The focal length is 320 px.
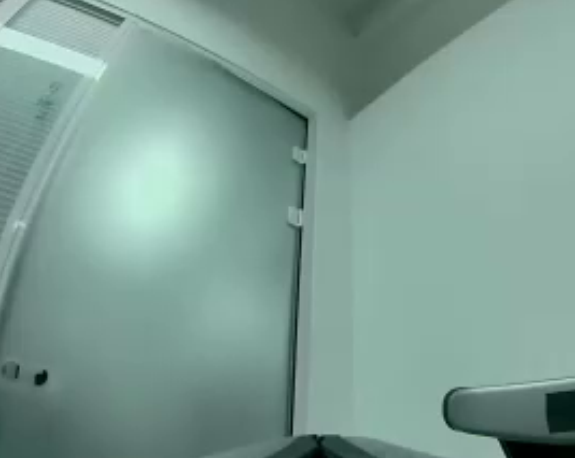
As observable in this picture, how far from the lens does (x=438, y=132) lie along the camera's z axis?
1.178 m

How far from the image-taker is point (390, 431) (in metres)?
0.854

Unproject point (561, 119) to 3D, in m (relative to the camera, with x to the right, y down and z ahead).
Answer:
(0.804, -0.362, 0.782)

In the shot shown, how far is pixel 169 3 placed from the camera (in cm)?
128.6

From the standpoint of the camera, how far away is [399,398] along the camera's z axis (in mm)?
881

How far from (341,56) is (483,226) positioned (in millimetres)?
1522

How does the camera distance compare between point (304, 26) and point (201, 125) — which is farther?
point (304, 26)

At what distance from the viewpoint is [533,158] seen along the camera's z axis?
32.61 inches

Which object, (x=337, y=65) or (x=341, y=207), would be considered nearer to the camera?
(x=341, y=207)

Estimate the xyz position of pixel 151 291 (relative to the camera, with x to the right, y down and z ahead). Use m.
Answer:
(-0.365, 0.160, 0.832)

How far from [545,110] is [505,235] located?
43.9 centimetres

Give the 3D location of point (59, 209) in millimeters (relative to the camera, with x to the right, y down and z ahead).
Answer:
(-597, -66, 777)

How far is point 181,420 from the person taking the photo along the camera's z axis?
73.1 centimetres

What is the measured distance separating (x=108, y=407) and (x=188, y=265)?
17.03 inches

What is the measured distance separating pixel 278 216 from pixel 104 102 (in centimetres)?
69.3

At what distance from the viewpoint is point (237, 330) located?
923mm

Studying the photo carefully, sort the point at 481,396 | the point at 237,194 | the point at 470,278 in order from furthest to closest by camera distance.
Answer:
the point at 237,194
the point at 470,278
the point at 481,396

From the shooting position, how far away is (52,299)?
68.8cm

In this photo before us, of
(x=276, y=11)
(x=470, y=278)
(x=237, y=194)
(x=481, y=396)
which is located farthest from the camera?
(x=276, y=11)

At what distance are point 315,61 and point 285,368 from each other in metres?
1.591

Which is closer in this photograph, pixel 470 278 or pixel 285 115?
pixel 470 278

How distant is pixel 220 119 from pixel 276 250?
0.533 m

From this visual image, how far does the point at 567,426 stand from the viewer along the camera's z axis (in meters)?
0.092
